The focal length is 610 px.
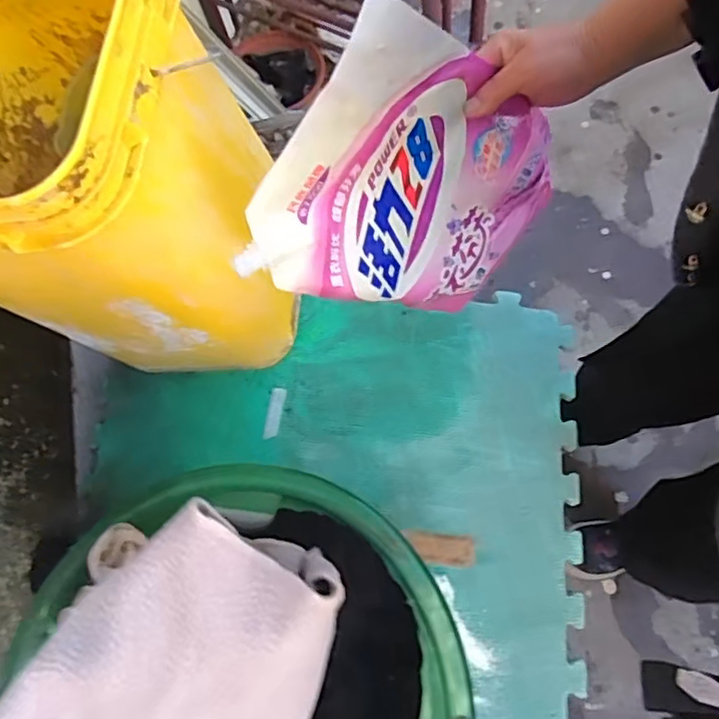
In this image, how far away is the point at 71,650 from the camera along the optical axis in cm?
36.2

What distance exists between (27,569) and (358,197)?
56.5 cm

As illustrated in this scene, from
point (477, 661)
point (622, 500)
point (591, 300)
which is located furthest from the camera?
point (591, 300)

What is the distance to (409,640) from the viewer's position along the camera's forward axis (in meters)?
0.522

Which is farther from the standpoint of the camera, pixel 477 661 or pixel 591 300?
pixel 591 300

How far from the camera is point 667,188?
52.91 inches

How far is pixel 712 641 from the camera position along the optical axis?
106.1cm

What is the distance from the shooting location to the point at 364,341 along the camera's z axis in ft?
2.306

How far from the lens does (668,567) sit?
2.329ft

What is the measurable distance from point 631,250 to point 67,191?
1.209 m

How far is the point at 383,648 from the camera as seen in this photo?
0.508 meters

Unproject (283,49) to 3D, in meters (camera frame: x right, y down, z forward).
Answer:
(-0.165, -0.677, 1.329)

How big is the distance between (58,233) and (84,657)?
0.266 m

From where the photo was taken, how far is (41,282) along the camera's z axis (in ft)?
1.618

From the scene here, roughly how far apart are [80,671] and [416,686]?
27.9 cm

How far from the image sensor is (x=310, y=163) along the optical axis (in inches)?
16.93

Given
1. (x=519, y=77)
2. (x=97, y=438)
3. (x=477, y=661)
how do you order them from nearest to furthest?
(x=519, y=77) → (x=477, y=661) → (x=97, y=438)

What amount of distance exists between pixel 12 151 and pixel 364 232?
410 millimetres

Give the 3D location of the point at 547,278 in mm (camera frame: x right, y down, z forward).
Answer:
(414, -180, 1323)

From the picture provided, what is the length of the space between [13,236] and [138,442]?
352 mm

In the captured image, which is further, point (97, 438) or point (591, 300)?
point (591, 300)

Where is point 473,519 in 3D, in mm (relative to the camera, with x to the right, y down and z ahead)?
(119, 166, 629)

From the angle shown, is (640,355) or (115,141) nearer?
(115,141)
